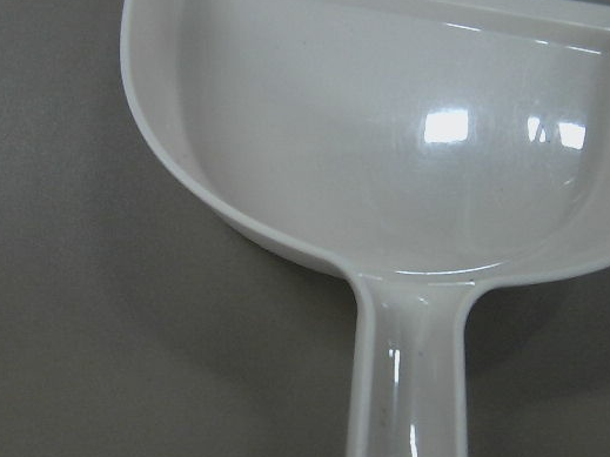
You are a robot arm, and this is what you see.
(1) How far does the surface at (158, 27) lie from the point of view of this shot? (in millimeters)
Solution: 237 mm.
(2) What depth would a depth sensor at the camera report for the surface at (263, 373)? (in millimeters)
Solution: 215 mm.
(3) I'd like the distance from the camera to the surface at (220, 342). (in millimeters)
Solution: 217 mm.
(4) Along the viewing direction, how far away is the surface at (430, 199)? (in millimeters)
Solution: 236 mm.
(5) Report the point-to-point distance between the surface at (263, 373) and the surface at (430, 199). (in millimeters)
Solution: 101 mm.
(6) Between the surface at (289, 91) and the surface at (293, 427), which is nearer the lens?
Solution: The surface at (293, 427).
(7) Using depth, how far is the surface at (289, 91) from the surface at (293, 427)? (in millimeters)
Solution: 143 mm.
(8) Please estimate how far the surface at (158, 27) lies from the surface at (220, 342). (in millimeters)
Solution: 136 mm.
